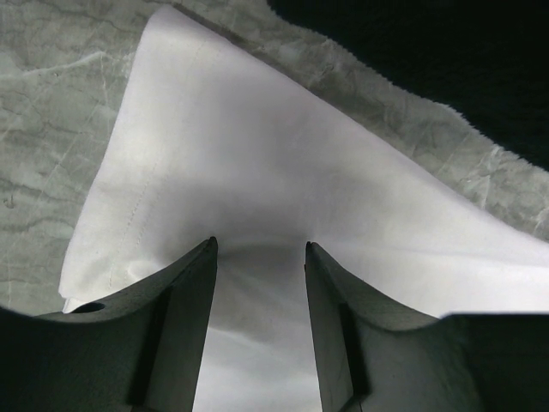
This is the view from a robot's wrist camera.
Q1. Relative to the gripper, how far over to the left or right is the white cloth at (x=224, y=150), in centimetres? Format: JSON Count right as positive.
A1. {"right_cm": -1.5}

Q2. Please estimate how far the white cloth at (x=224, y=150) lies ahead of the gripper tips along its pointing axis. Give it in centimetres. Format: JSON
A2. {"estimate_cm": 2.6}

